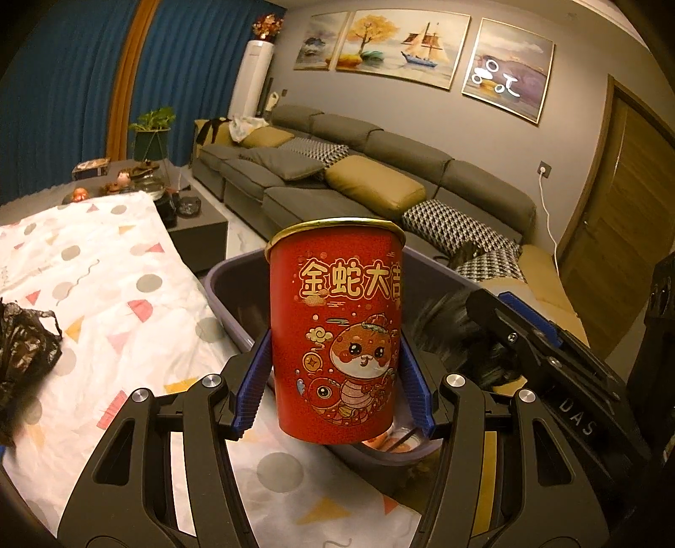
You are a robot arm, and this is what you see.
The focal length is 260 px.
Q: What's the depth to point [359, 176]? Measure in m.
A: 1.55 m.
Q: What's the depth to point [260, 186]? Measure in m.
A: 1.44 m.
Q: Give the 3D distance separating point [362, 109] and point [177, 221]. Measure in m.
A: 1.85 m.
